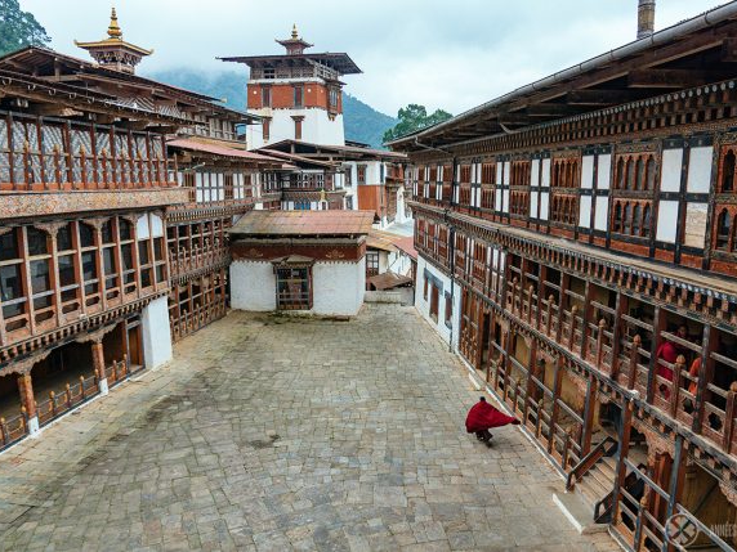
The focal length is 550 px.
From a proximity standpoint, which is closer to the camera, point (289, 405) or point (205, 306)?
point (289, 405)

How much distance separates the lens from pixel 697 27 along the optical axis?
6.63 m

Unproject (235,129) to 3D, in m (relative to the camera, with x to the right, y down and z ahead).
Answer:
(-11.01, -12.14, 45.92)

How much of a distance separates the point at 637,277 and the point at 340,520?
7.68 metres

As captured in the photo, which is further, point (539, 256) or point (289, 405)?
point (289, 405)

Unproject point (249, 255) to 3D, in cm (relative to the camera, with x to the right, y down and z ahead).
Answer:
(-637, -110, 2970)

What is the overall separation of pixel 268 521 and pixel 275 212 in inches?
873

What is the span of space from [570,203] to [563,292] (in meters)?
2.21

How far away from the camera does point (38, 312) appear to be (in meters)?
14.7

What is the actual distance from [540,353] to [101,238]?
44.4 ft

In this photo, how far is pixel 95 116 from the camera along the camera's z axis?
16362 millimetres

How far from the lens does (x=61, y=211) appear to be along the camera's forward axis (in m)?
14.8

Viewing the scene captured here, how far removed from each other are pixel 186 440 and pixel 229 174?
58.4 ft

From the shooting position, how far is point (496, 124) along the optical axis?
53.9 feet

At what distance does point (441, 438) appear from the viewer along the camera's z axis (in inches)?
599

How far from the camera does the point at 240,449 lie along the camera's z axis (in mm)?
14444

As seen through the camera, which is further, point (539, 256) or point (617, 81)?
point (539, 256)

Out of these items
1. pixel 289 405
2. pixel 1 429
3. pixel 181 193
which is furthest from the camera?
pixel 181 193

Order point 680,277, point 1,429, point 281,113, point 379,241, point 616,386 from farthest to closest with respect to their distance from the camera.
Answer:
point 281,113 > point 379,241 > point 1,429 > point 616,386 > point 680,277

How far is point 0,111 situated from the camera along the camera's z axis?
1335cm

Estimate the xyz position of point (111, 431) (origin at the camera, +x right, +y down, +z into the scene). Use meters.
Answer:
(-7.08, 4.30, 15.38)

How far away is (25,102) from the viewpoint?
44.3ft

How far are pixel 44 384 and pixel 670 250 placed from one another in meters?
18.4
